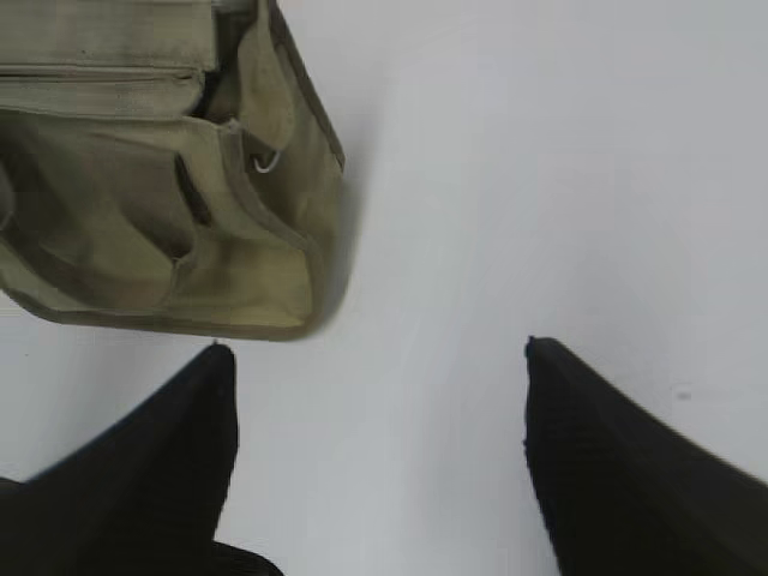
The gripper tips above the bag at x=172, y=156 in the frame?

No.

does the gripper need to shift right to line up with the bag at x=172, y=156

No.

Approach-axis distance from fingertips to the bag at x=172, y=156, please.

20.9 cm.

